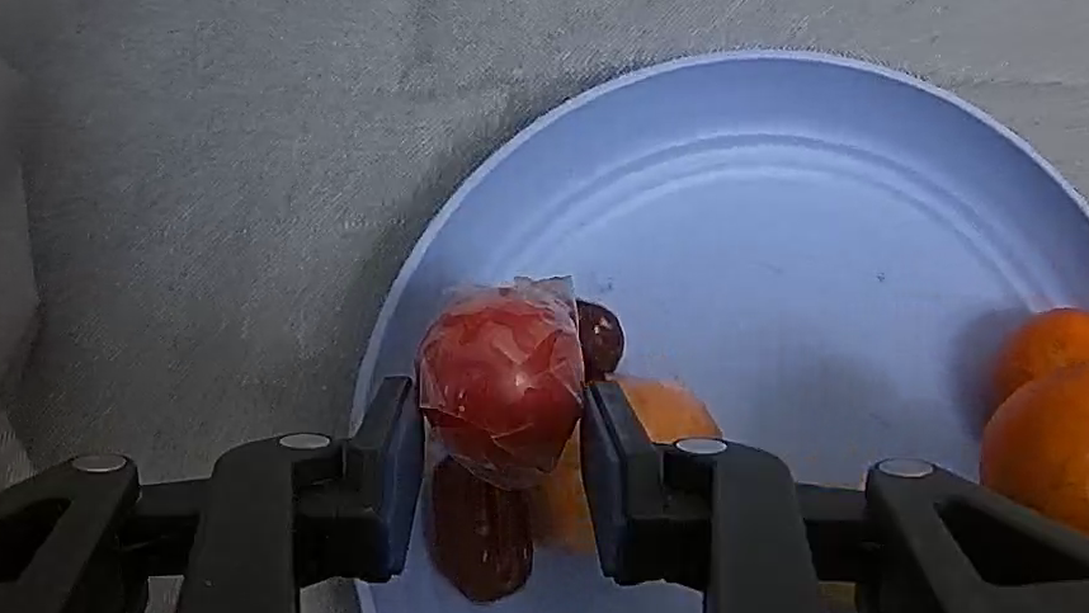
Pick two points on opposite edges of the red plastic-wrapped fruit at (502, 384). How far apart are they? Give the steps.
Physical size ≈ 3.2 cm
Opposite edges: (486, 288), (520, 487)
Apparent size = √((520 − 486)² + (487 − 288)²) = 202 px
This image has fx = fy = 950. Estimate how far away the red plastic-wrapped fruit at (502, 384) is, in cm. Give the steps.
Distance from the camera = focal length × physical size ÷ apparent size = 950 × 3.2 ÷ 202 = 15.0 cm
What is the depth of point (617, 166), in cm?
22.1
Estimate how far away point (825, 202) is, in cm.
22.3
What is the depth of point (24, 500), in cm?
8.2
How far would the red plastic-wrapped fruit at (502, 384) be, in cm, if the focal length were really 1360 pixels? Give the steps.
Distance from the camera = focal length × physical size ÷ apparent size = 1360 × 3.2 ÷ 202 = 21.5 cm
